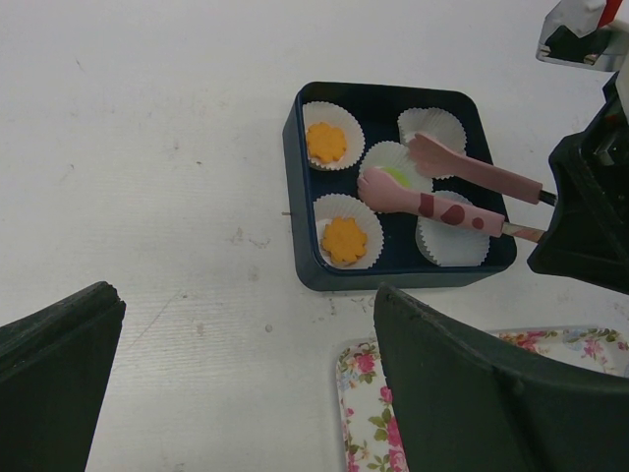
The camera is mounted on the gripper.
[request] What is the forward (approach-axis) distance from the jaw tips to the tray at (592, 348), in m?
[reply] roughly 0.099m
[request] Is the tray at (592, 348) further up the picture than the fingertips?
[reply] no
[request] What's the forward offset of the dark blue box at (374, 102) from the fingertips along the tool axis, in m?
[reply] roughly 0.296m
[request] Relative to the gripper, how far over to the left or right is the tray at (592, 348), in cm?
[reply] right: 32.6cm
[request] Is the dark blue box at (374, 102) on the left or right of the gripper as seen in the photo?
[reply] right
